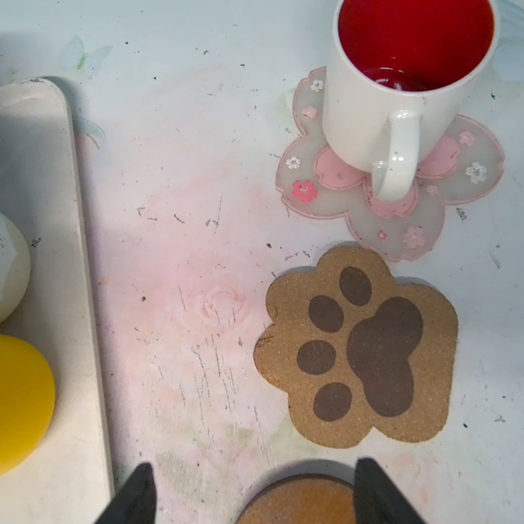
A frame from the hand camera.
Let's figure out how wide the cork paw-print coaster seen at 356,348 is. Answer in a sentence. A gripper closing on the cork paw-print coaster seen at 356,348 needs an opening of about 120 mm.
